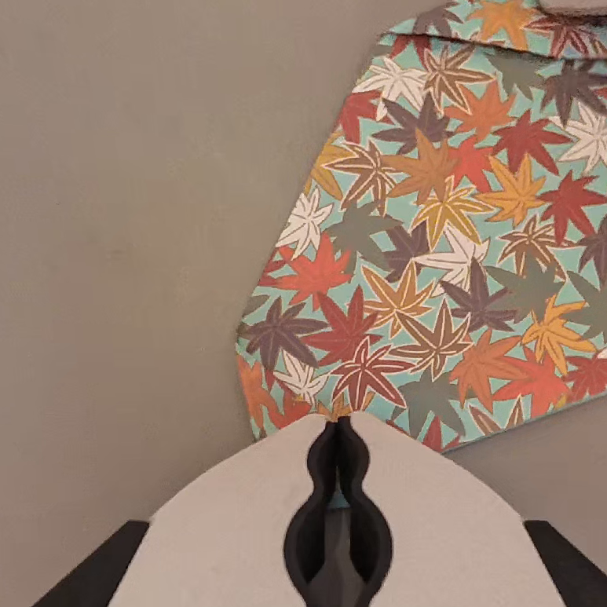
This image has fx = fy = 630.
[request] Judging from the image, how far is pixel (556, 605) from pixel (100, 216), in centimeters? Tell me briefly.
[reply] About 13.3 centimetres.
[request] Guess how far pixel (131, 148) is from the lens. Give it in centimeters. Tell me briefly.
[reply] Roughly 16.9 centimetres from the viewpoint.
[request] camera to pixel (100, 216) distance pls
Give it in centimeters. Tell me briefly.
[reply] It's roughly 16.3 centimetres from the lens.
